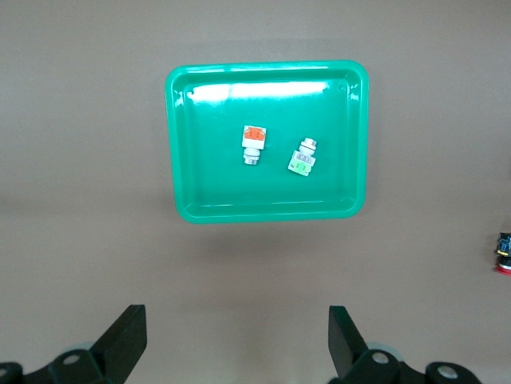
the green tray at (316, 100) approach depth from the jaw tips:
38.8 centimetres
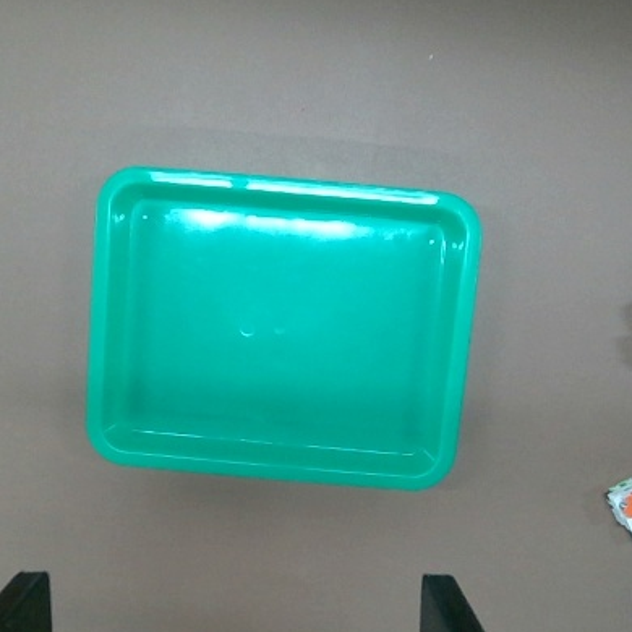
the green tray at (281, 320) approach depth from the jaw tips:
41.8 centimetres
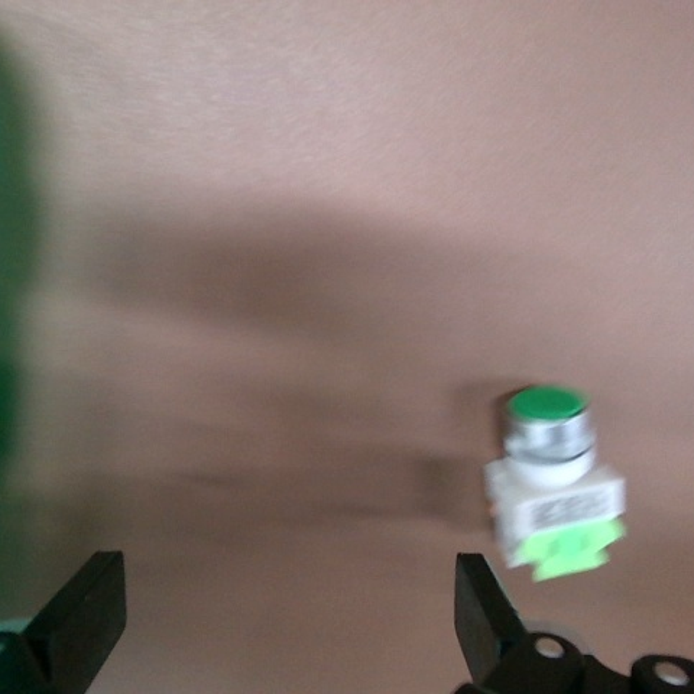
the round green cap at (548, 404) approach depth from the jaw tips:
3.0 centimetres
